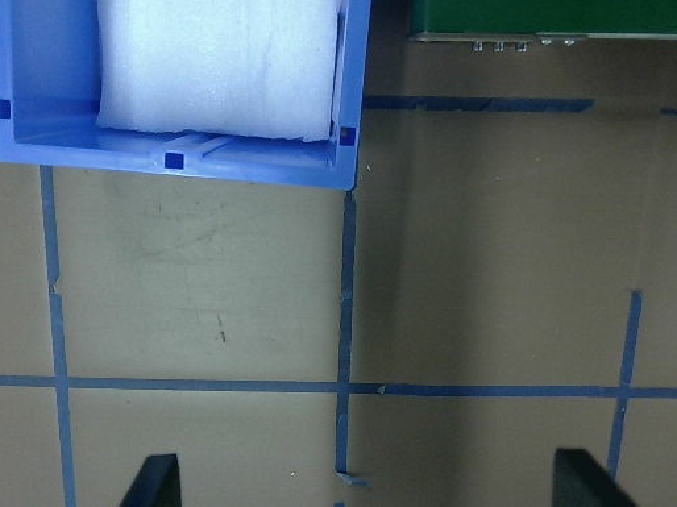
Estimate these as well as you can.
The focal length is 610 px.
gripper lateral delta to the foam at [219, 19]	left: 80 mm
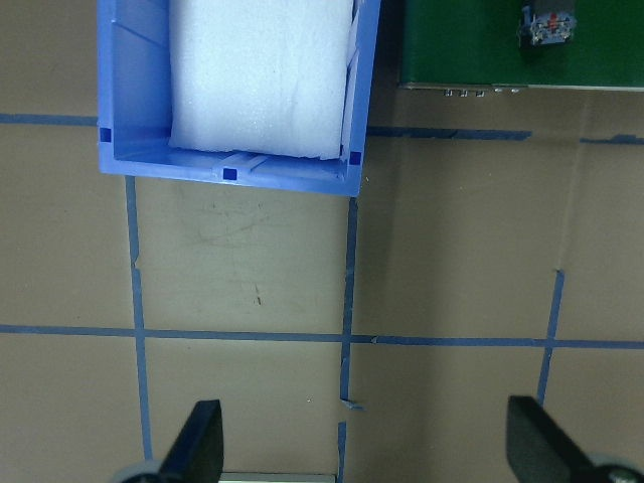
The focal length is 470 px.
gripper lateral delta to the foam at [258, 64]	left: 77 mm
